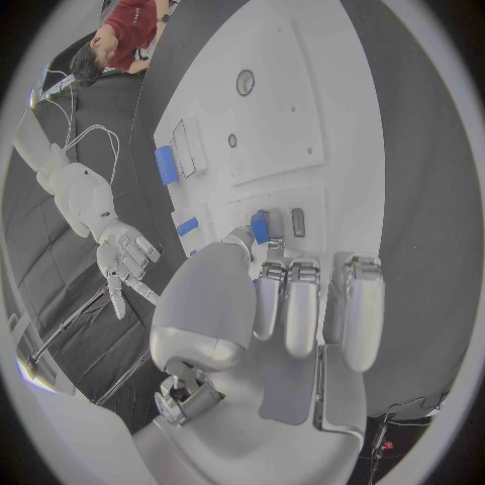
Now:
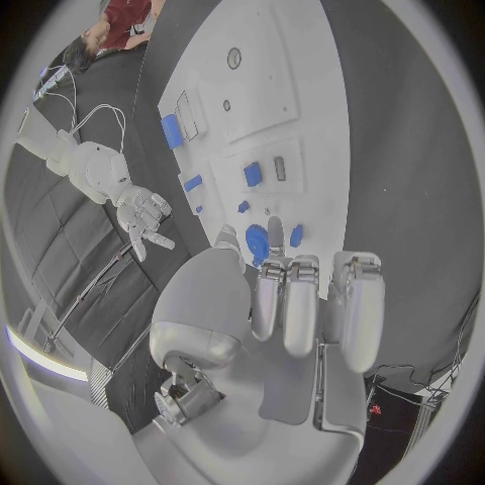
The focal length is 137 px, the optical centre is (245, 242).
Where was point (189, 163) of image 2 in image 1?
[184, 202]
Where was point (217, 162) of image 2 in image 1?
[217, 206]
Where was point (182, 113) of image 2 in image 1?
[178, 146]
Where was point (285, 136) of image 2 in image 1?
[306, 184]
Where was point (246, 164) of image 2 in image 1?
[253, 212]
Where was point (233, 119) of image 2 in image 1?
[240, 158]
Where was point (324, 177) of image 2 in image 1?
[350, 234]
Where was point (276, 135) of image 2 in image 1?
[294, 182]
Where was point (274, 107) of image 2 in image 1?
[295, 147]
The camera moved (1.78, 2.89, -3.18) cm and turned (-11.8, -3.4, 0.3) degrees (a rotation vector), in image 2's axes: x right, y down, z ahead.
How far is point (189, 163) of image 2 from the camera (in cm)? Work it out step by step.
Same point in image 1: (184, 202)
Lens distortion: too large to triangulate
Depth ~ 29.1 cm
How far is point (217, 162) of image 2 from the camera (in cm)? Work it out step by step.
Same point in image 1: (217, 206)
Lens distortion: too large to triangulate
Depth ~ 22.7 cm
